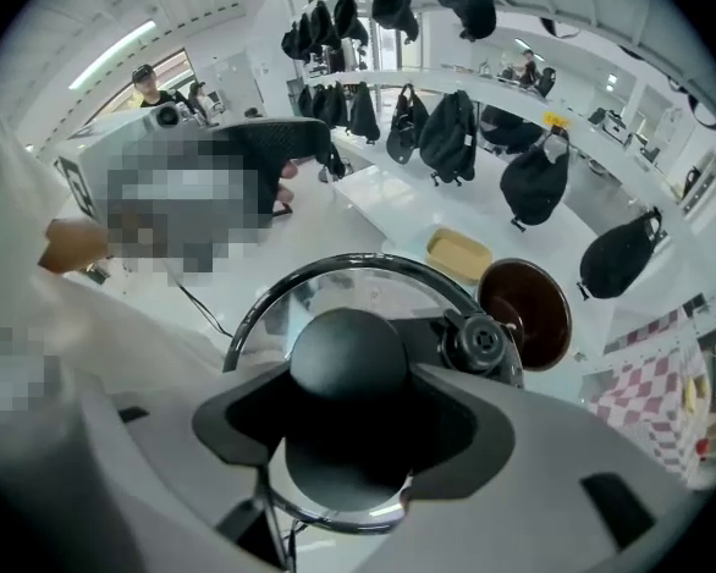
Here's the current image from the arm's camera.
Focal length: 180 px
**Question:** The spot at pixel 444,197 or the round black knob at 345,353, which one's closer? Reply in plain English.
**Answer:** The round black knob at 345,353 is closest.

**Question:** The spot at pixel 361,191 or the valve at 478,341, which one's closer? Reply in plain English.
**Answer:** The valve at 478,341 is closest.

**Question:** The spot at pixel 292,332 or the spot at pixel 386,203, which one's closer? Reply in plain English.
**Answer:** The spot at pixel 292,332 is closest.

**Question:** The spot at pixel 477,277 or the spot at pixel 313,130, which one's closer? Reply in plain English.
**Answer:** The spot at pixel 313,130 is closest.

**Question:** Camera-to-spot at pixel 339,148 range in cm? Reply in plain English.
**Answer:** 106.4 cm from the camera.

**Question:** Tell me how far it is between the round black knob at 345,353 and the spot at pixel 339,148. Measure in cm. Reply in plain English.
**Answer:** Best guess: 137.9 cm.

